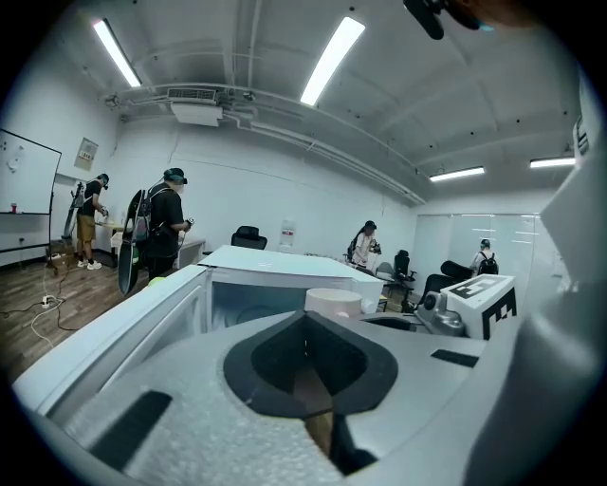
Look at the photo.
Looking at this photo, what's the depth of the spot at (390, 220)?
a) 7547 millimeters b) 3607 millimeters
b
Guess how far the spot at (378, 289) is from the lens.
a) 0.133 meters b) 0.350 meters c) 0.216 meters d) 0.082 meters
b
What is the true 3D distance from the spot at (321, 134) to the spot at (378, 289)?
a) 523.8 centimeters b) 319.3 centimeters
b
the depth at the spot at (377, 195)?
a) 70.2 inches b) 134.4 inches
b
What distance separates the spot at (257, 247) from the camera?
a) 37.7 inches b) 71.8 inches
b
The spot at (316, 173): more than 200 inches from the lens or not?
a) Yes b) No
b
